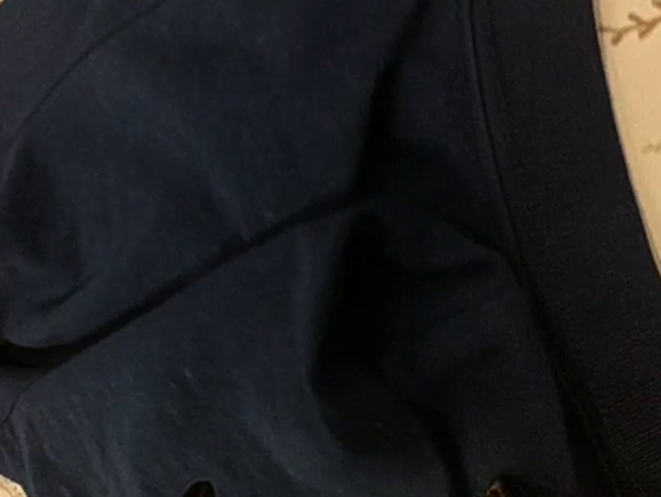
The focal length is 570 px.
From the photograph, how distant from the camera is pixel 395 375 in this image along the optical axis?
11.4 cm

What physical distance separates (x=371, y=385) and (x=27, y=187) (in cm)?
14.5

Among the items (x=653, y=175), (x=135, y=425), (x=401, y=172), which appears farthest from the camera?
(x=135, y=425)

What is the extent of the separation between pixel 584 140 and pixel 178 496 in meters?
0.134

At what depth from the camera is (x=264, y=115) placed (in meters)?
0.122

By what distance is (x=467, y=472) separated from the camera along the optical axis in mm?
105

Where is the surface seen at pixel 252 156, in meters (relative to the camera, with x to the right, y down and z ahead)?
(-0.017, -0.020, 0.124)

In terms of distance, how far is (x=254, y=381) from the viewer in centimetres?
12.5

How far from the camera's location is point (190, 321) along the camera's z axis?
136mm

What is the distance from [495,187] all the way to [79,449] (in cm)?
15.6

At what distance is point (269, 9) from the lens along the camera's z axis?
12.0 cm

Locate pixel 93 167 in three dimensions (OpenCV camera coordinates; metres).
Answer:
(-0.074, -0.025, 0.167)

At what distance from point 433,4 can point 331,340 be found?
2.76 inches

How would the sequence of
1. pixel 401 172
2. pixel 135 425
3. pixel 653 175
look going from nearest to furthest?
pixel 653 175 → pixel 401 172 → pixel 135 425

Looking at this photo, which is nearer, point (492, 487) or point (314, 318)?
point (492, 487)

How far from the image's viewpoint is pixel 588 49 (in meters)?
0.090

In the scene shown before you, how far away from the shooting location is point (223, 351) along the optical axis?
13.0cm

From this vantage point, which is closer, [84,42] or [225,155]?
[225,155]

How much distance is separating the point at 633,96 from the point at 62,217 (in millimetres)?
170

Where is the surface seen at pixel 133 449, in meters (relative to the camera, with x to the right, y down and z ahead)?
(-0.057, 0.059, 0.153)

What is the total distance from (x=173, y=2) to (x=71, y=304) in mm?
102

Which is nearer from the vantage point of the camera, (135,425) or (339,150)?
(339,150)

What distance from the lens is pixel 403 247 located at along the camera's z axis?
110mm
